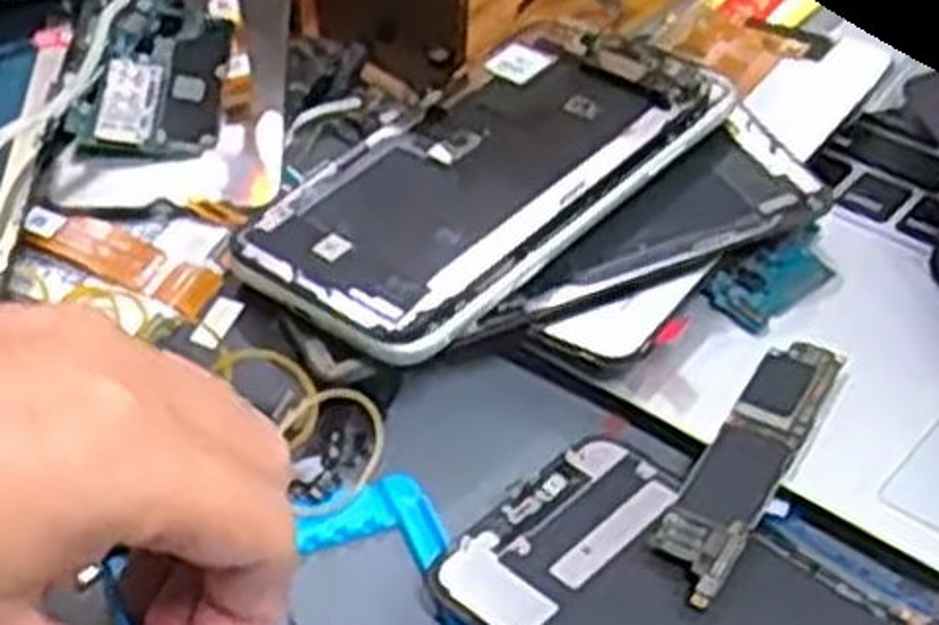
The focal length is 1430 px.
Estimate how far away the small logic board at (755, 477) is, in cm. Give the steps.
Edge pixels: (835, 354), (689, 607)
Physical span ≈ 7.2 cm
Span in the image = √((835 - 689)² + (607 - 354)²) = 292 px
Distance = focal length × physical span / span in the image = 1430 × 7.2 / 292 = 35.3 cm
